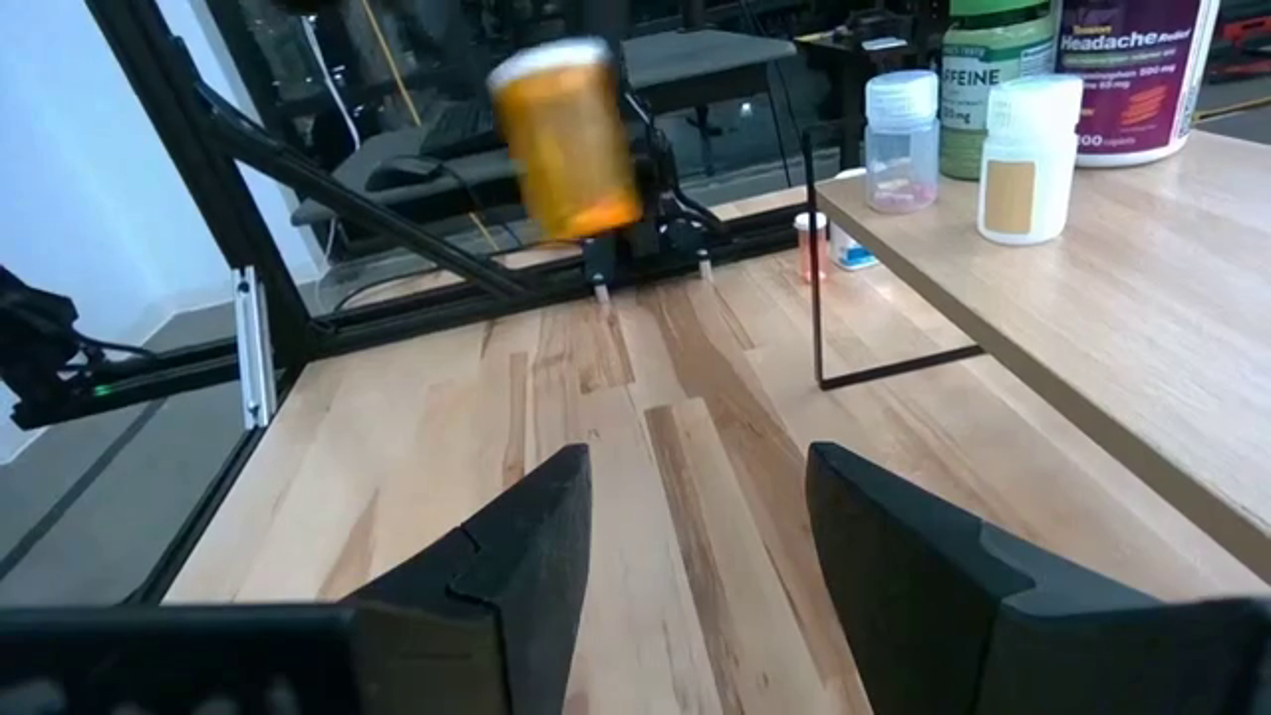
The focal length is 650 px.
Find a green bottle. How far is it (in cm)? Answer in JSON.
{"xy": [999, 38], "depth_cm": 29.2}
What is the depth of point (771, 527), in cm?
36.0
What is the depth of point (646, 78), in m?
1.020
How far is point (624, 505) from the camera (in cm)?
39.8
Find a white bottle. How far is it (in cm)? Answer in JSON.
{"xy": [1035, 102], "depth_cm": 24.3}
